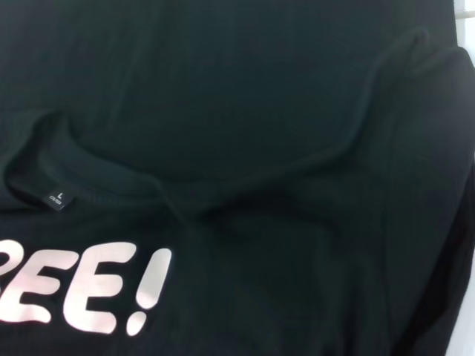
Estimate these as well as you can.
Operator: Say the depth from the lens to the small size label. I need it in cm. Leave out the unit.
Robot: 31.8
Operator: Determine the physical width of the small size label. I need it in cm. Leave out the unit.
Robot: 1.5
